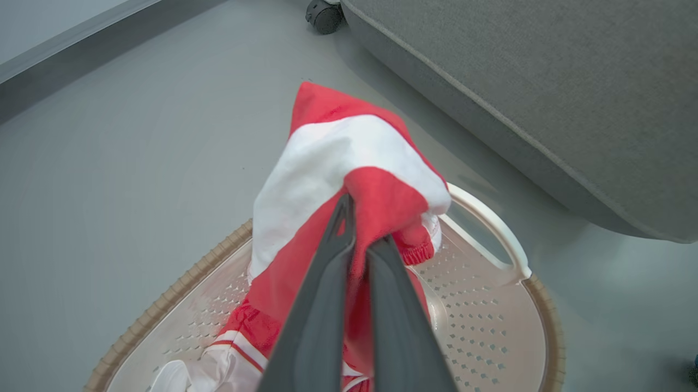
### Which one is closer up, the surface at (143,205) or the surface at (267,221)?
The surface at (267,221)

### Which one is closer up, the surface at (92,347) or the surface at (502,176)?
The surface at (92,347)

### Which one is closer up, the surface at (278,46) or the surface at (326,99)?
The surface at (326,99)

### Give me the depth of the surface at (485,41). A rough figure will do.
About 266 millimetres

